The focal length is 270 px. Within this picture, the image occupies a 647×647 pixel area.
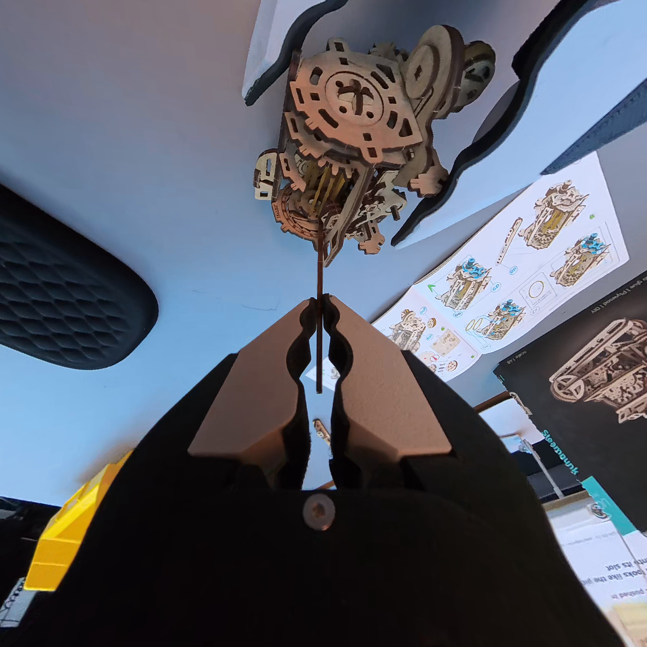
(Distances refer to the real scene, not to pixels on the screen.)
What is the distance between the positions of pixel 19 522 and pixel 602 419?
2.298m

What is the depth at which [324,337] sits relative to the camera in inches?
11.00

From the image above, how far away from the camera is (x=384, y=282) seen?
0.246 metres

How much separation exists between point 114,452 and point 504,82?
1.788 feet

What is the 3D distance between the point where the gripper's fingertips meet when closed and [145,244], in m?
0.150

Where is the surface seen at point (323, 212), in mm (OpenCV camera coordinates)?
(0, -60, 146)

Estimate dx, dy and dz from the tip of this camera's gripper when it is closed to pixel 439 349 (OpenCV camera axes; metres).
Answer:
(0.130, 0.042, 0.145)

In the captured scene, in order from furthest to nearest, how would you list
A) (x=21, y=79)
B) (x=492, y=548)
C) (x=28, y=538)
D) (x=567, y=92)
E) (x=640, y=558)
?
(x=28, y=538) > (x=640, y=558) > (x=21, y=79) > (x=567, y=92) > (x=492, y=548)

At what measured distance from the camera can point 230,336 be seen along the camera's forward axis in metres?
0.267

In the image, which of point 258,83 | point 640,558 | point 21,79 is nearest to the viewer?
point 258,83

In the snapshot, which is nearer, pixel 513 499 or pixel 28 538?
pixel 513 499

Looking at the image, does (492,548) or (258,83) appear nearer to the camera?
(492,548)

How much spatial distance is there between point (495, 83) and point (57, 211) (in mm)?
297

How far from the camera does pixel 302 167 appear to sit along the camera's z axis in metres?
0.134

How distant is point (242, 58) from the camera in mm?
150

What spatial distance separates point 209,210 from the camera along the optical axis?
195 millimetres

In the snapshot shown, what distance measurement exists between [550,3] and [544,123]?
0.141 metres

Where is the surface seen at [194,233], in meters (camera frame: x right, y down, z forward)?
(-0.097, -0.068, 0.205)

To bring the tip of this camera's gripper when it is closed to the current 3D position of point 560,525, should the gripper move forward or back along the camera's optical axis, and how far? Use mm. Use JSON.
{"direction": "forward", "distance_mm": 116}

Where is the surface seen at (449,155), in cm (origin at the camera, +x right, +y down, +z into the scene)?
(8.7, -11.7, 18.9)

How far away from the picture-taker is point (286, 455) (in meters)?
0.072

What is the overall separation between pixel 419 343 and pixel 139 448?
0.268 meters

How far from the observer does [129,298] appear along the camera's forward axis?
0.693ft

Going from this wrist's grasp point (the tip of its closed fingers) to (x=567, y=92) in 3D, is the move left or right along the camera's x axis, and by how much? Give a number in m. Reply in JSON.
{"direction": "right", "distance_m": 0.072}

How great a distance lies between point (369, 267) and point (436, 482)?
7.73 inches

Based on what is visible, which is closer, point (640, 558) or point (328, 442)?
point (640, 558)

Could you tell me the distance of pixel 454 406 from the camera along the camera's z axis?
0.076m
